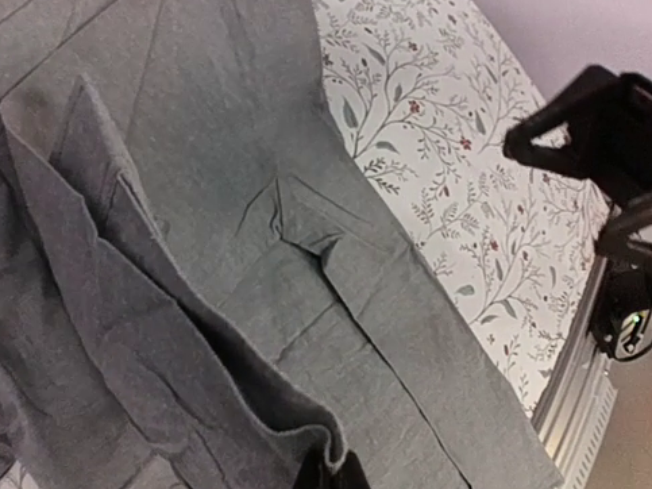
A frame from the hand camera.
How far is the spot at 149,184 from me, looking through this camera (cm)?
24.6 centimetres
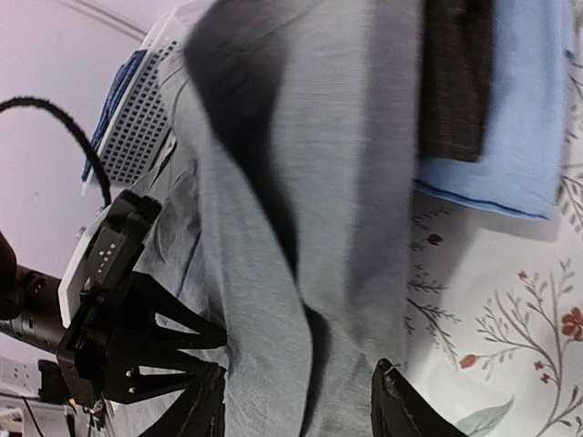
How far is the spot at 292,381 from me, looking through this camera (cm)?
15.5 centimetres
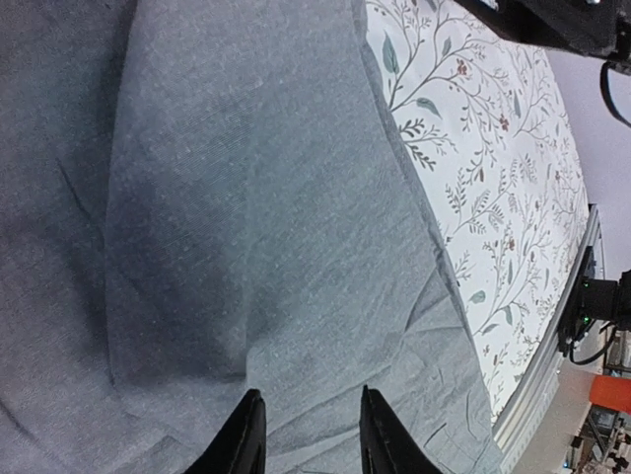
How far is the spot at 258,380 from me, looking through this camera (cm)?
14.7 centimetres
